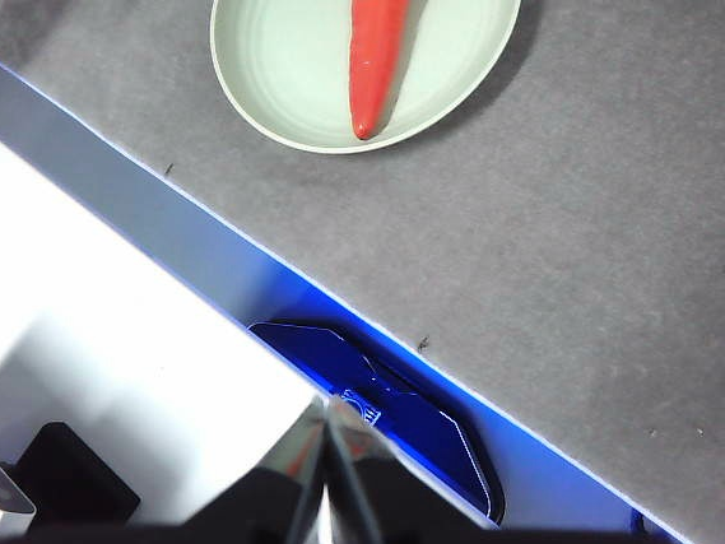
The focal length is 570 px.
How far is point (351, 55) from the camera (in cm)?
35.5
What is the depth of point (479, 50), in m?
0.344
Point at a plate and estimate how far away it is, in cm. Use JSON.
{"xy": [279, 50], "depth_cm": 39.5}
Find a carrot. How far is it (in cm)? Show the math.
Pixel: (377, 19)
Opposite edges: (349, 68), (394, 70)
Apparent size = √((394 − 349)² + (70 − 68)²) = 45 px
Actual size ≈ 2.7 cm
Distance = focal length × actual size / apparent size = 570 × 2.7 / 45 = 34.2 cm
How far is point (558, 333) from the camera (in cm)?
32.0
